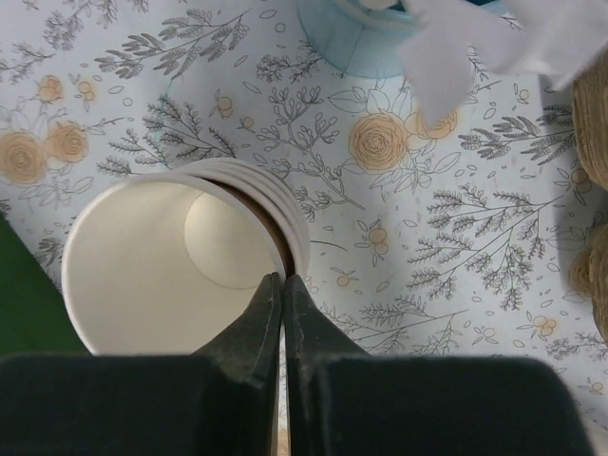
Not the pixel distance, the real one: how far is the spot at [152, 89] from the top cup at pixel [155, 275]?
Taking depth into account, the spot at [152, 89] and the top cup at pixel [155, 275] are 0.152 m apart.
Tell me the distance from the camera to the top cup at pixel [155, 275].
The depth of the top cup at pixel [155, 275] is 0.192 m.
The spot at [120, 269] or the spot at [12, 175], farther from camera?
Comparing how far the spot at [120, 269] and the spot at [12, 175] are from the camera, the farther is the spot at [12, 175].
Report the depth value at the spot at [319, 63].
The camera is separated from the spot at [319, 63] by 0.271 m.
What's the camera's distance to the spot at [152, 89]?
Looking through the camera, the spot at [152, 89] is about 0.280 m away.
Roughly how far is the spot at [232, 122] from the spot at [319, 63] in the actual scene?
Taking depth into account, the spot at [232, 122] and the spot at [319, 63] are 0.070 m apart.
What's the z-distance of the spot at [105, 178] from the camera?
The spot at [105, 178] has a depth from the camera of 0.296 m.
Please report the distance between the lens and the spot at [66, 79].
Looking through the camera, the spot at [66, 79] is about 0.280 m away.
